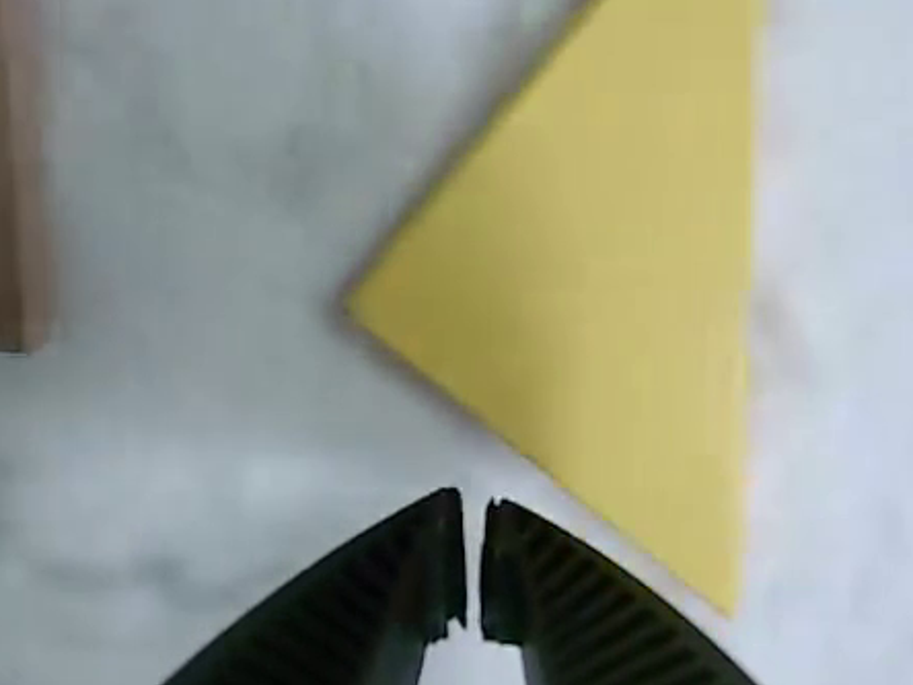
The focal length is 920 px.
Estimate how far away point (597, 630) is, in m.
0.10
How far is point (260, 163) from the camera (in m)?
0.11
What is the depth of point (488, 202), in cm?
11.0
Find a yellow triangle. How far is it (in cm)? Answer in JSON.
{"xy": [562, 284], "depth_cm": 11.4}
